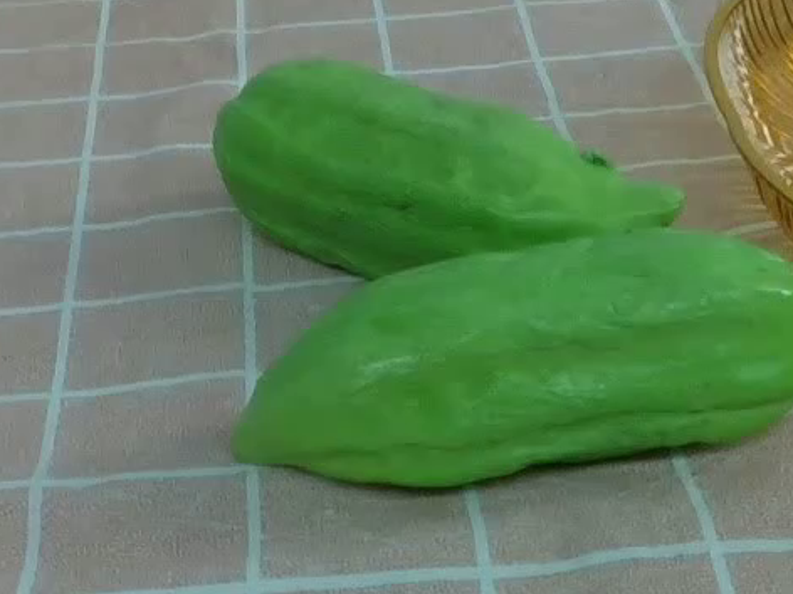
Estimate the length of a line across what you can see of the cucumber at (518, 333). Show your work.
Real span ≈ 4.6 cm
Opposite edges: (505, 251), (540, 463)
Span in pixels = √((540 - 505)² + (463 - 251)²) = 215 px
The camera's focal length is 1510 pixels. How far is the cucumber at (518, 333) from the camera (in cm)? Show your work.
Distance = focal length · real span / span in pixels = 1510 · 4.6 / 215 = 32.3 cm
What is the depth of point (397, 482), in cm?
32.9
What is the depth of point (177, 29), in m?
0.52
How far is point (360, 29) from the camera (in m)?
0.52
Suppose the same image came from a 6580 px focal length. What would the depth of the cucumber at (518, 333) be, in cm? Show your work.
Distance = focal length · real span / span in pixels = 6580 · 4.6 / 215 = 140.8 cm
